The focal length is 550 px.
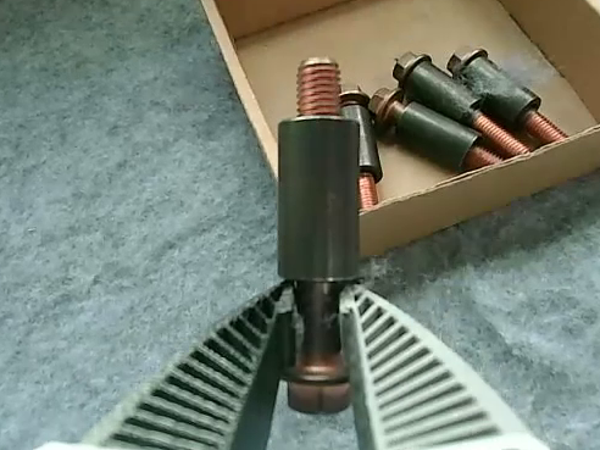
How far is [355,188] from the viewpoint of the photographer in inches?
4.92

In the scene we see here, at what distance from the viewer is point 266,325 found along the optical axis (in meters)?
0.113

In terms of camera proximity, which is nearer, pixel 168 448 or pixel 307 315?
pixel 168 448

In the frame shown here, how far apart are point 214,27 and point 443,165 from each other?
12.7cm

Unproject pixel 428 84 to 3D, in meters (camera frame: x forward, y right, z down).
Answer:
(0.255, 0.060, -0.066)

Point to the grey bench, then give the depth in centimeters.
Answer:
(73, 167), 27.8 centimeters

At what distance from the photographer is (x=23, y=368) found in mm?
223

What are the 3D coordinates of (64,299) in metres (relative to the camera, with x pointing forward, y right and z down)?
(0.238, -0.100, 0.031)

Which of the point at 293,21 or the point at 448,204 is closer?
the point at 448,204

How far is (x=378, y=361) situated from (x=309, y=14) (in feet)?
0.860

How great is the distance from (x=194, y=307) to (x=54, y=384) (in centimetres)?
5.9

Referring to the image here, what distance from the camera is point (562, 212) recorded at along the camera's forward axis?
22.7 cm

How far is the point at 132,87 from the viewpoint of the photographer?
1.000 ft

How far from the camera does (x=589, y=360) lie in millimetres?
194

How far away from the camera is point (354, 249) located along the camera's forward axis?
0.124 m

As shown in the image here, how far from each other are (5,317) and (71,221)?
0.050 meters

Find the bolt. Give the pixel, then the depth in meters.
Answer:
(318, 387), 0.119 meters

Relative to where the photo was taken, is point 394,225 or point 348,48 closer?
point 394,225

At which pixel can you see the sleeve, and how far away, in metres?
(318,198), 0.121 metres

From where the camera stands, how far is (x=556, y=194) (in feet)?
0.760
